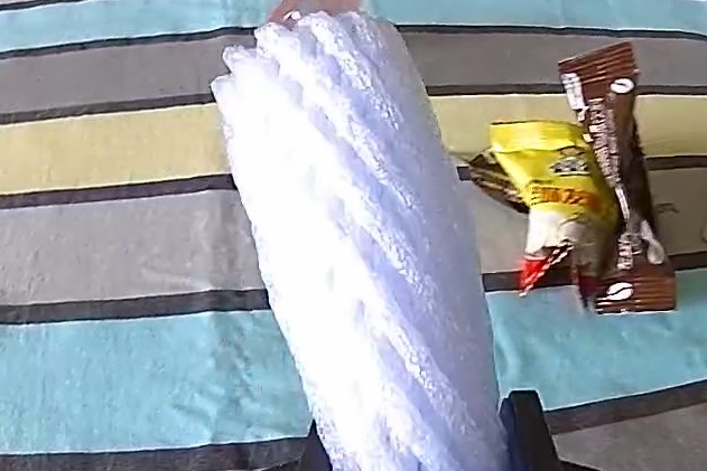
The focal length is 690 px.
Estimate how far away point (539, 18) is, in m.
0.348
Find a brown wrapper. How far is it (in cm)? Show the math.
Pixel: (638, 280)
Endpoints: (604, 48), (631, 311)
Size in pixels = sqrt((631 - 604)^2 + (311 - 48)^2) = 264 px
Physical size: about 8.9 cm
Depth = focal length * physical size / size in pixels = 690 * 8.9 / 264 = 23.3 cm
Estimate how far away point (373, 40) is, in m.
0.111
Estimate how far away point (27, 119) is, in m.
0.248
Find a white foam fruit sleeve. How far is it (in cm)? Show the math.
Pixel: (344, 173)
Endpoints: (301, 380), (489, 325)
Size in pixels = sqrt((489 - 301)^2 + (380 - 325)^2) = 196 px
Physical size: about 2.9 cm
Depth = focal length * physical size / size in pixels = 690 * 2.9 / 196 = 10.2 cm
